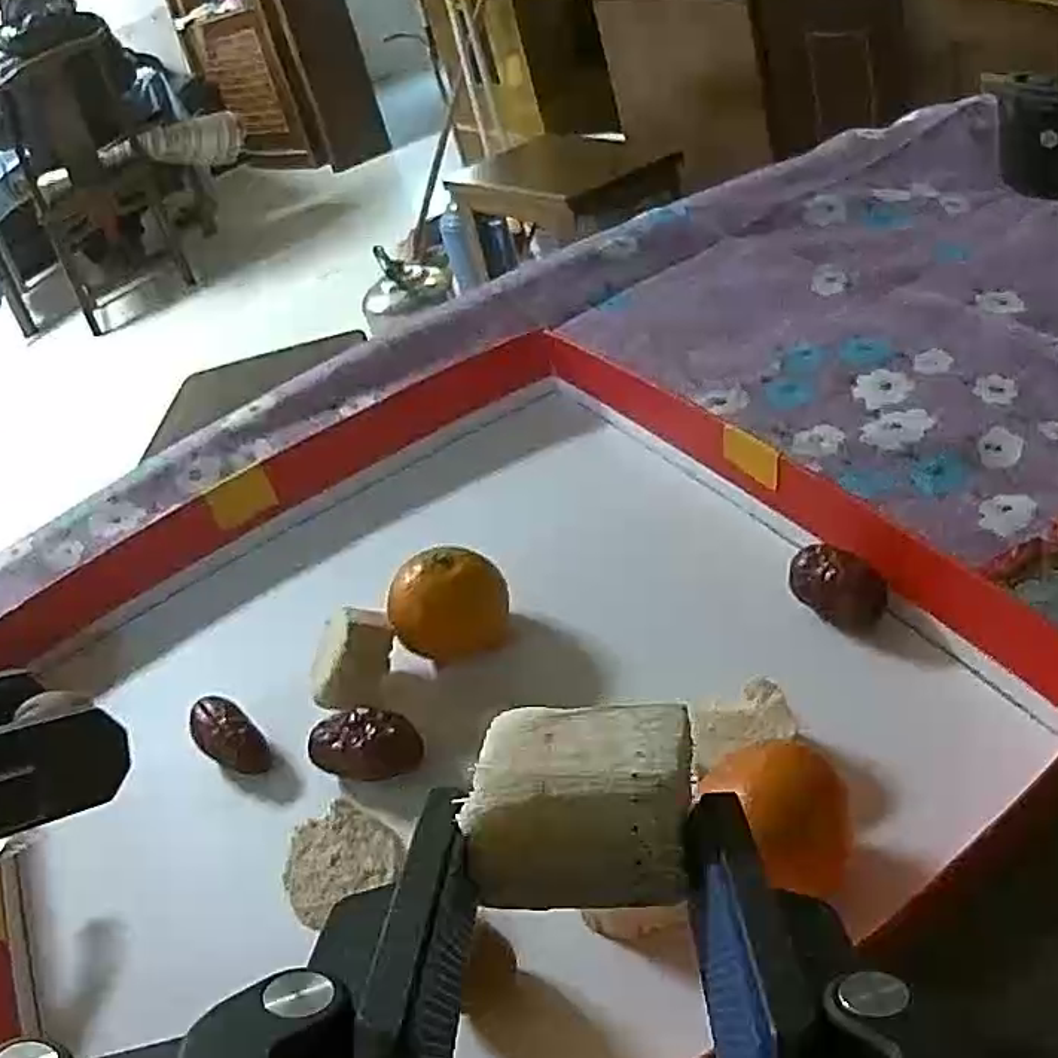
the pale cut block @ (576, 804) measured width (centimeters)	2.7
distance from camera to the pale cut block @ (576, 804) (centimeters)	10.8
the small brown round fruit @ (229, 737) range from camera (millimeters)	237
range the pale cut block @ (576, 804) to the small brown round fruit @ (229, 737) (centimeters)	16.0
